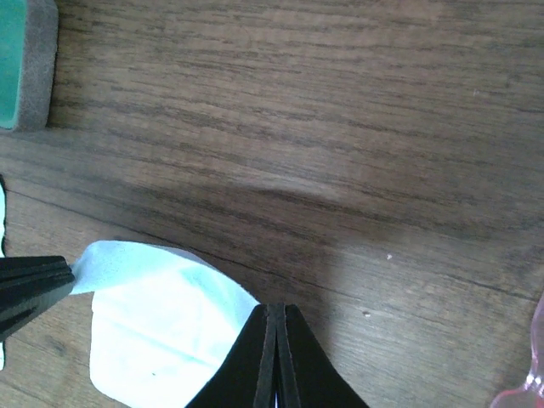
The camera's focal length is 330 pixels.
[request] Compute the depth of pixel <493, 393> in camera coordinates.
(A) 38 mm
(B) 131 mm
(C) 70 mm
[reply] (B) 131 mm
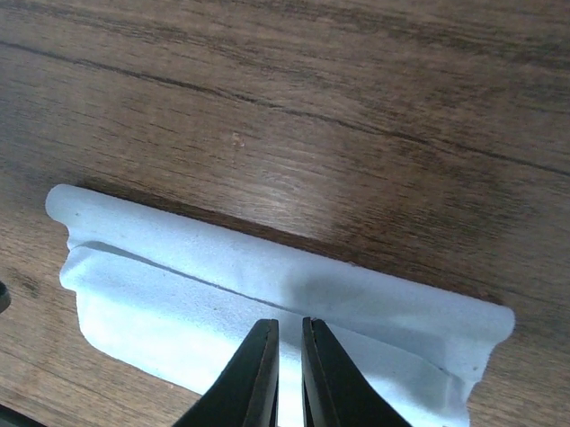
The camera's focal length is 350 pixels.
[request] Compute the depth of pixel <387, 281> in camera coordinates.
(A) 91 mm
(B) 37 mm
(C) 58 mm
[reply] (A) 91 mm
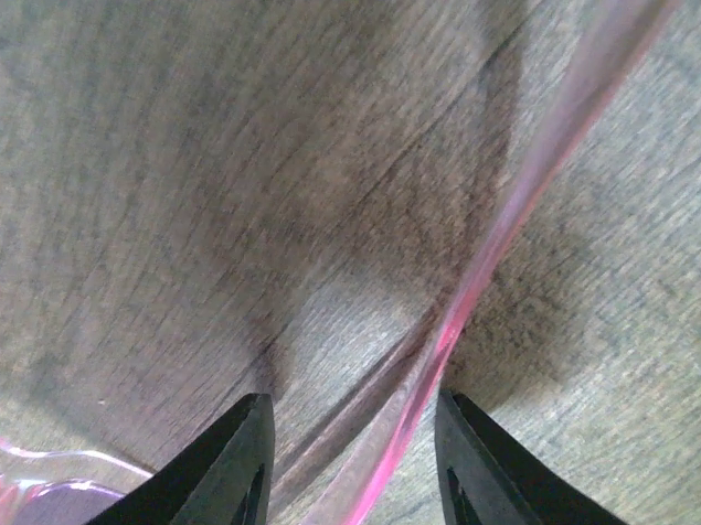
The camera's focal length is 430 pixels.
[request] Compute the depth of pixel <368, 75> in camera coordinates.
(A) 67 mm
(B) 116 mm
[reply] (A) 67 mm
